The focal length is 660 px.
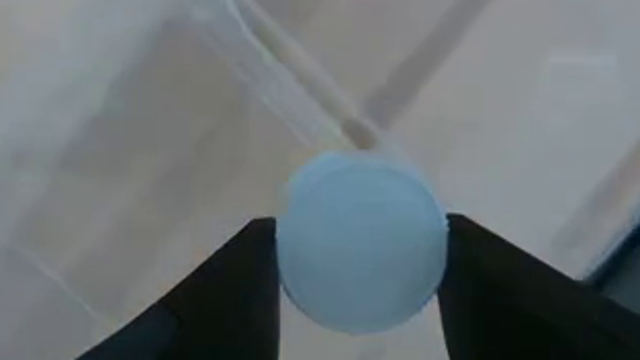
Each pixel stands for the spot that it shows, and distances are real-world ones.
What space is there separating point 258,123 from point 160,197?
5.3 centimetres

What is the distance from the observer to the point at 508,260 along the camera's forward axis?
0.09 metres

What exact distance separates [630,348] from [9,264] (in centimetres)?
26.7

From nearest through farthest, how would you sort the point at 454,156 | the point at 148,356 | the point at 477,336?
the point at 148,356 → the point at 477,336 → the point at 454,156

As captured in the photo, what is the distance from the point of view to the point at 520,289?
0.08 m

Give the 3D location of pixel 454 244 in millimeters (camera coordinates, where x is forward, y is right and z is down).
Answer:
(97, 19, 9)

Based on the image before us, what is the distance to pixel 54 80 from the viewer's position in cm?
26.8

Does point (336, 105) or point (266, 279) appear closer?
point (266, 279)

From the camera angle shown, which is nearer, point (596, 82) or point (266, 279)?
point (266, 279)

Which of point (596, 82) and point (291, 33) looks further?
point (596, 82)

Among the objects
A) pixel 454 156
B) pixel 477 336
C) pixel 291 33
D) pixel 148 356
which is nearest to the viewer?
pixel 148 356

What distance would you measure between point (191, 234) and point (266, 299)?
212 millimetres

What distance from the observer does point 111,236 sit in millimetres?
285

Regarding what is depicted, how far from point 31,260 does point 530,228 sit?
232 mm

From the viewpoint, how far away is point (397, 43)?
300 mm

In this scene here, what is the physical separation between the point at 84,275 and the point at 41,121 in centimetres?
6.8

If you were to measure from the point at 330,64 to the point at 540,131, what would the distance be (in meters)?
0.11

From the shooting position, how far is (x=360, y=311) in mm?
101

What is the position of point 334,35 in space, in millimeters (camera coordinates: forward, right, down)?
(293, 6, -65)

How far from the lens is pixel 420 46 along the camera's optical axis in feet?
0.99

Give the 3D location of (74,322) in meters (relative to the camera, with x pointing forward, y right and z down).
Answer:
(0.287, -0.107, 0.061)

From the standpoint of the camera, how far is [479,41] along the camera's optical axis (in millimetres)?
309

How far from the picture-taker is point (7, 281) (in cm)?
27.8
